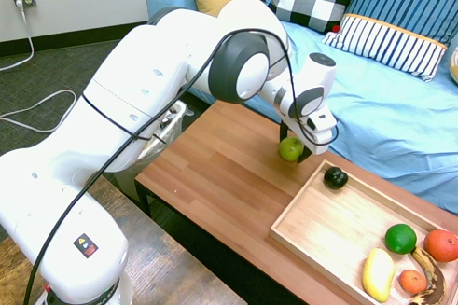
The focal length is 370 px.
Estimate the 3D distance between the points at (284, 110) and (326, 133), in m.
0.16
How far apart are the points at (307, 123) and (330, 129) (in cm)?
6.4
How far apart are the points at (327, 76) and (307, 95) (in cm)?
8.2
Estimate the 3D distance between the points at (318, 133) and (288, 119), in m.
0.13
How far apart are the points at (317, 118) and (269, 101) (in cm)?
14.5
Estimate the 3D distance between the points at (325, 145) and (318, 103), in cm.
14.3
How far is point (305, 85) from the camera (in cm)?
86.0
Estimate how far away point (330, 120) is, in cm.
95.6
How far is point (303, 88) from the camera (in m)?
0.86
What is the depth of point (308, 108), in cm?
87.3
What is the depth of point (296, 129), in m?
1.05
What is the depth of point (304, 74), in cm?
87.4
